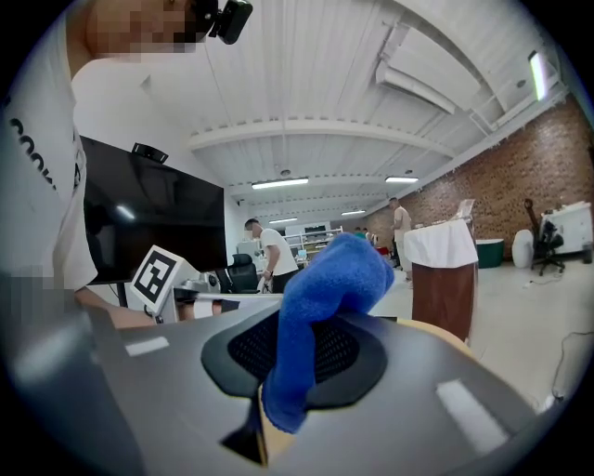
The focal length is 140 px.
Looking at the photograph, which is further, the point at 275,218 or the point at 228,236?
the point at 275,218

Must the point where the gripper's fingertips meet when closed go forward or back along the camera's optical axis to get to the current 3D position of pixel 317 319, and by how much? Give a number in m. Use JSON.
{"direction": "back", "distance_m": 0.029}

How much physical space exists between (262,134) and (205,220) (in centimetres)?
152.6

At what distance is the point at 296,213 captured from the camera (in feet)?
16.258

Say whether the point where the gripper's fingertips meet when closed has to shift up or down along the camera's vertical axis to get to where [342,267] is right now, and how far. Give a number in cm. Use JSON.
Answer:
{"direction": "up", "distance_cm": 3.3}

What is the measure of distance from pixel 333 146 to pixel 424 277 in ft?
8.588

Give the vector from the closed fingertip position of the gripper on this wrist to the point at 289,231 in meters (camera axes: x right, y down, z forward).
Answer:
(-0.318, -0.111, 4.805)

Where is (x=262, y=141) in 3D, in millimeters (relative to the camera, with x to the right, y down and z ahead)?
(-609, -1547, 2075)

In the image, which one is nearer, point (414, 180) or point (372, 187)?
point (414, 180)

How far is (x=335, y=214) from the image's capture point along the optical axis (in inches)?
200.53

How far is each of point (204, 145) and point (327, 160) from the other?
93.08 inches

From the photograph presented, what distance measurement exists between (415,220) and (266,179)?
4.909 metres

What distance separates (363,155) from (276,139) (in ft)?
6.418

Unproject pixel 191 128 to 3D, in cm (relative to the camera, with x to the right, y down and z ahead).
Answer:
(-152.3, -149.6, 142.3)

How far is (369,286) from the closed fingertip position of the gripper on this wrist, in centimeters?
6.2

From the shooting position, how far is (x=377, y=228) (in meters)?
5.255

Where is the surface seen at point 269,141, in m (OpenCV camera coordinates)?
(-0.489, -1.565, 2.114)

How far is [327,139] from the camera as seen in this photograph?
2.228 meters

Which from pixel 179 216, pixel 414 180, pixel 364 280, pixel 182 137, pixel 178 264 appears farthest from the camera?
pixel 414 180

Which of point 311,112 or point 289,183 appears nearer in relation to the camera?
point 311,112

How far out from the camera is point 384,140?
2.247 metres

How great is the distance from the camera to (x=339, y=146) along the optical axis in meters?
2.417

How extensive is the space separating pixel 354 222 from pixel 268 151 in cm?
422.8

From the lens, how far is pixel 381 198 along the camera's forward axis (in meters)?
4.731

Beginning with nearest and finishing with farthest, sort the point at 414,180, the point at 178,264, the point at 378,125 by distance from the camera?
1. the point at 178,264
2. the point at 378,125
3. the point at 414,180

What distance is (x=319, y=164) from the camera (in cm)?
296.2

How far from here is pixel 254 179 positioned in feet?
10.469
